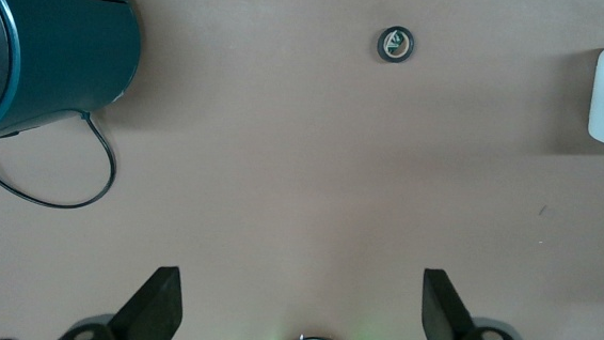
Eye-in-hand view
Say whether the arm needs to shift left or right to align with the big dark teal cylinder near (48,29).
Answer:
left
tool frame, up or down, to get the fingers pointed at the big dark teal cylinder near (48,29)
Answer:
up
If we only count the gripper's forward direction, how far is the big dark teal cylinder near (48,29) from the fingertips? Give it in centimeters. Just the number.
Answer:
28.2
